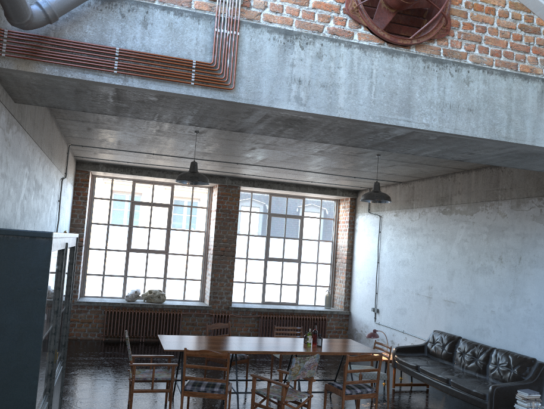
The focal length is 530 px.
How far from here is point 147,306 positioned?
39.0ft

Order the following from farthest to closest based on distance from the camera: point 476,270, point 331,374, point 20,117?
point 331,374 → point 476,270 → point 20,117

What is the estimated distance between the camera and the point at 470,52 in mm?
4978

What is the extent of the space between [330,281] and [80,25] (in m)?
11.1

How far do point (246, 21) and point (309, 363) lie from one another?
4.21 metres

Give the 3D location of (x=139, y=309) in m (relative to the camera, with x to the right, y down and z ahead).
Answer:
(-2.98, 2.36, 11.84)

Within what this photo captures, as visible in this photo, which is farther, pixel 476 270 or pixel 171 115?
pixel 476 270

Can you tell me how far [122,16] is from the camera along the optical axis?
3978mm

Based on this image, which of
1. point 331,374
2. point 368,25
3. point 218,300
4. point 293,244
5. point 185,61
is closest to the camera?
point 185,61

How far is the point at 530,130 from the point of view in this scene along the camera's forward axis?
499cm

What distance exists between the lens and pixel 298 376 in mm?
6470

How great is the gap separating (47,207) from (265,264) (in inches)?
273

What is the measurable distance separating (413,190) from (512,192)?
9.35 ft

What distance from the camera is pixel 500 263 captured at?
834cm

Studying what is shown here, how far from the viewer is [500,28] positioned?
5.09 m

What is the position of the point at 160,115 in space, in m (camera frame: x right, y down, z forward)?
(-1.03, -0.81, 4.85)

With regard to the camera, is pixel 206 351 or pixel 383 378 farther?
pixel 383 378

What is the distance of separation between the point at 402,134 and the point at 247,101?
5.18 feet

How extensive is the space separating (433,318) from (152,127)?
6.18m

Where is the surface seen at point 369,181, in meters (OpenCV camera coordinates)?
(2.16, -0.51, 11.71)

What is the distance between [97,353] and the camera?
10289 millimetres

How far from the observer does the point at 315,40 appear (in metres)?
4.42

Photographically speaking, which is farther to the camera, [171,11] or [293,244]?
[293,244]
